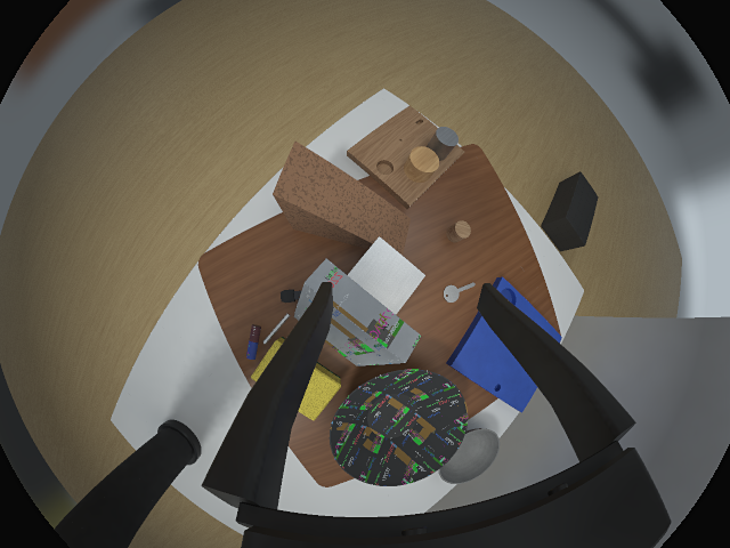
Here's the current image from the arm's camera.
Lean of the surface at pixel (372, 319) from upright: 70 deg
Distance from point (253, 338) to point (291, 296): 82 mm
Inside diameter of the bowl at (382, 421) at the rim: 192 mm
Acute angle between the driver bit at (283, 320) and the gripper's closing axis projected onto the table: 49 deg
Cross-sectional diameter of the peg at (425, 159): 46 mm
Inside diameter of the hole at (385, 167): 27 mm
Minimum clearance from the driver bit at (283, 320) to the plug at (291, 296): 15 mm
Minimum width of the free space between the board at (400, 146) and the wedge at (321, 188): 13 mm
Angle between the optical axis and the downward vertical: 9 deg
